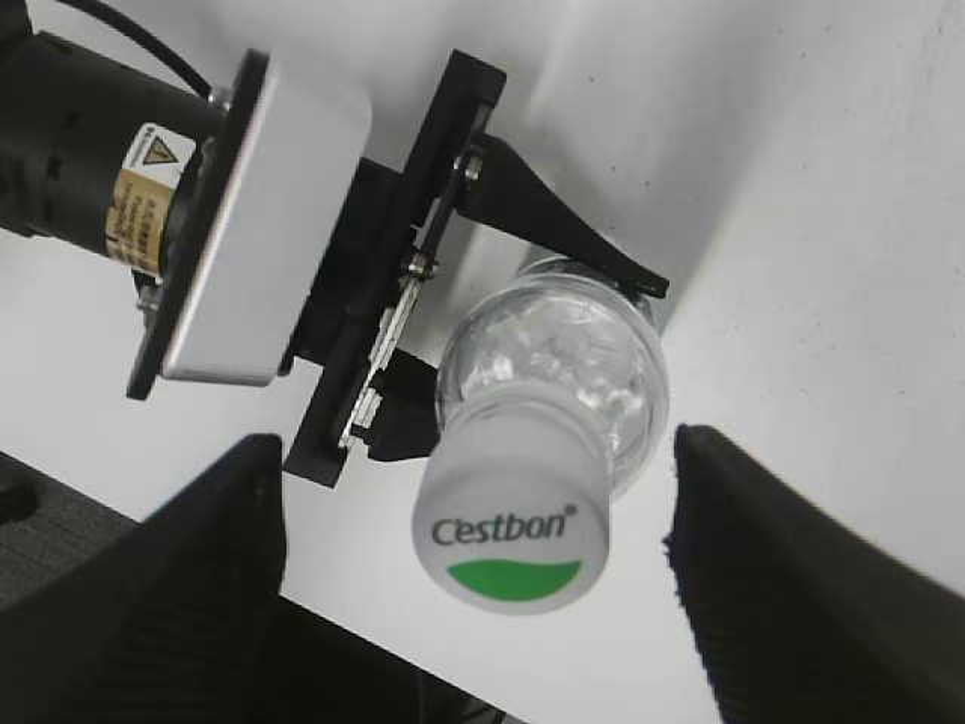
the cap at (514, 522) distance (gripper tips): 0.010 metres
